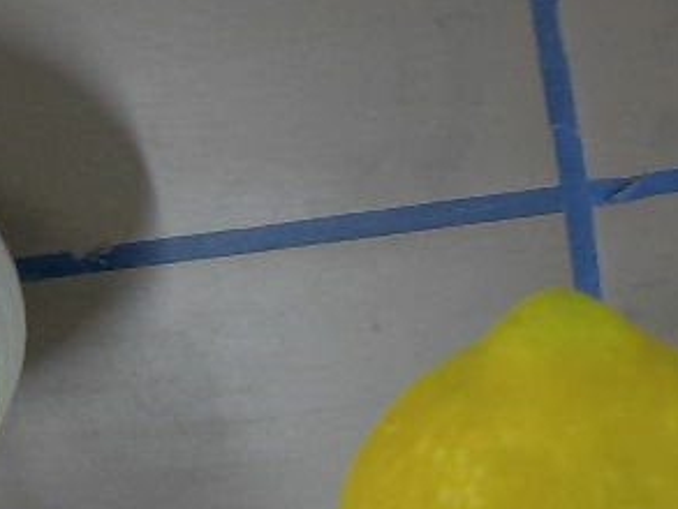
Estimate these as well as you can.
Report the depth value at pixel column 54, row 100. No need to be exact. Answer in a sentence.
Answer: That's 40 cm.
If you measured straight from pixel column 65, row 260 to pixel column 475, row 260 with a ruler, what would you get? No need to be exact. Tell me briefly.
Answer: About 16 cm apart.
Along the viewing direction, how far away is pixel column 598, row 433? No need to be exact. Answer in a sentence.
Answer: I'd say 11 cm.
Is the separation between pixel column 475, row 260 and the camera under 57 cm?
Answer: yes
